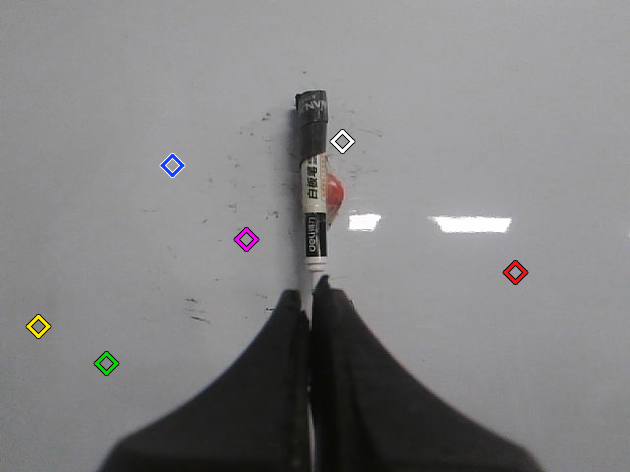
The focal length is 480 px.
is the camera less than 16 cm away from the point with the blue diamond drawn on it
No
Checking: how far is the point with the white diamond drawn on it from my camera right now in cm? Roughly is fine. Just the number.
34
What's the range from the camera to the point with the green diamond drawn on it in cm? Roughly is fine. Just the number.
33
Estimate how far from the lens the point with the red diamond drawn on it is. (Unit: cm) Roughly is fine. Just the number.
33
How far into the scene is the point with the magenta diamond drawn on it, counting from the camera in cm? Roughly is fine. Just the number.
33
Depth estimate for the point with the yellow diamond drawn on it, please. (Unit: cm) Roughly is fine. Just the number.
33
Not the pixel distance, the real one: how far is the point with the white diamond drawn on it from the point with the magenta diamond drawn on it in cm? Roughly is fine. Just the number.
9
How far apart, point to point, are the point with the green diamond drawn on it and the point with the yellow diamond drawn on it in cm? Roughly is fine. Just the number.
5
